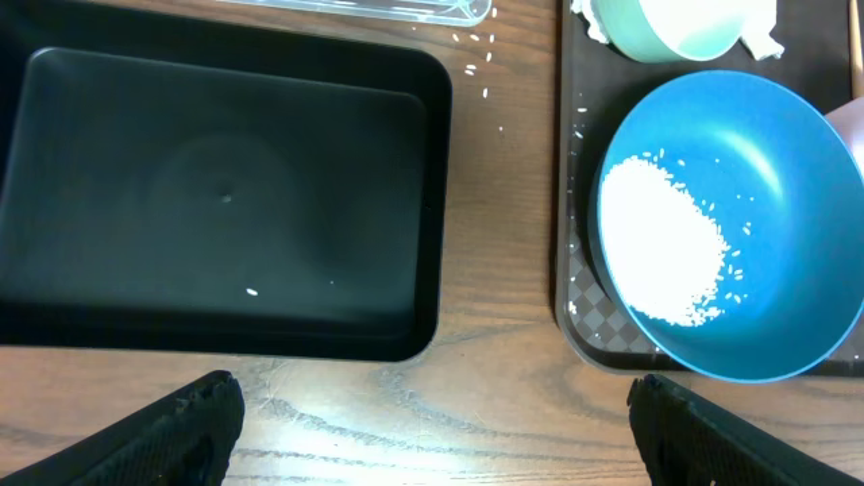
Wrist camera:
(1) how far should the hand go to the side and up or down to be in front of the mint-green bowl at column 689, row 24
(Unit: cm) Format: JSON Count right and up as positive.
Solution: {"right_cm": 19.1, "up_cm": 7.7}
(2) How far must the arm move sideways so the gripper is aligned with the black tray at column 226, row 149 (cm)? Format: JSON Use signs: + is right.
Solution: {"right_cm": -13.1}
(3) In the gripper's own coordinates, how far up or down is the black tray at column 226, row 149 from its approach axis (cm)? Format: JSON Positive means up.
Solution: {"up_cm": 0.5}
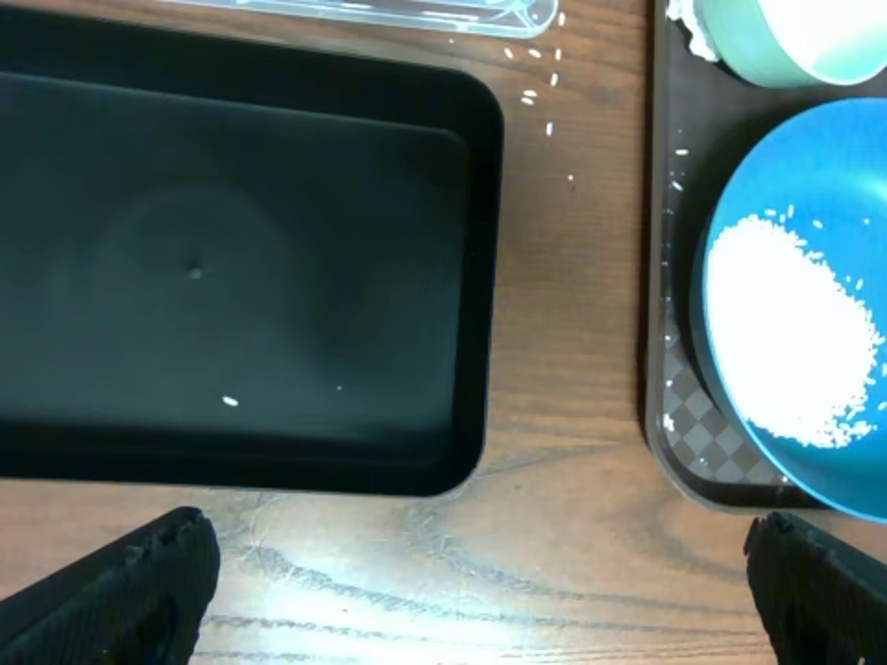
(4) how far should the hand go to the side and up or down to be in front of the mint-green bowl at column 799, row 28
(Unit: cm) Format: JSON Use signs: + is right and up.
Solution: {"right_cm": 17.8, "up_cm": 7.9}
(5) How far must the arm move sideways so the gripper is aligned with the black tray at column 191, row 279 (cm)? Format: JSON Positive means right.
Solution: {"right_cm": -13.1}
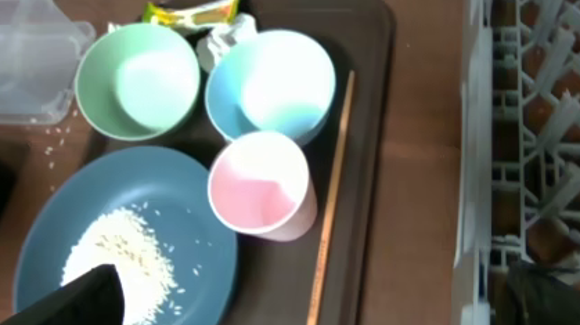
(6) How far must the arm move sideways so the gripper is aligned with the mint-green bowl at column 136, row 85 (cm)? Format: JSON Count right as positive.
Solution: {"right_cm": -17.9}
